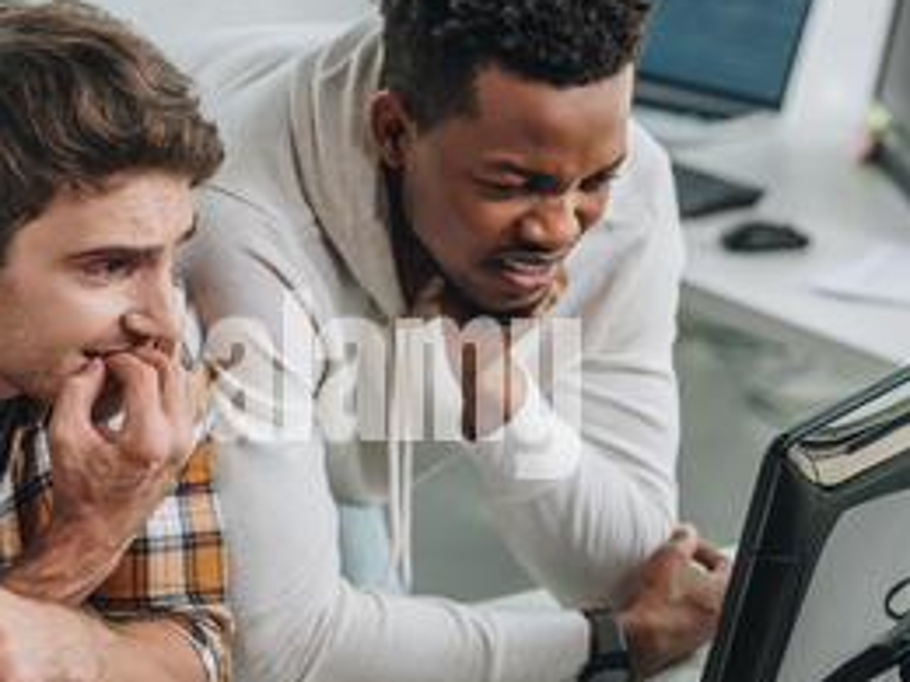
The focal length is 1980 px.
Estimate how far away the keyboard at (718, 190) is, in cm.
292.8
